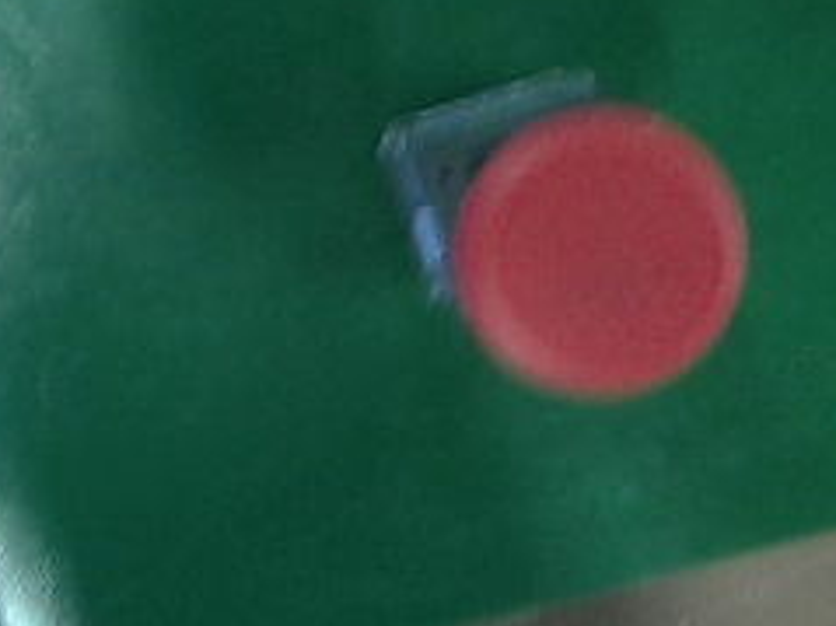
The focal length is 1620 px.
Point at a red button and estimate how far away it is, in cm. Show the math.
Location: (599, 232)
Edge pixels: (456, 251), (746, 251)
Apparent span = 746 - 456 = 290 px
True span ≈ 4.2 cm
Distance = focal length * true span / apparent span = 1620 * 4.2 / 290 = 23.5 cm
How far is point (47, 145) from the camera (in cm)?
28.6
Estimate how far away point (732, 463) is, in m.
0.287
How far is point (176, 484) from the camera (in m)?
0.290
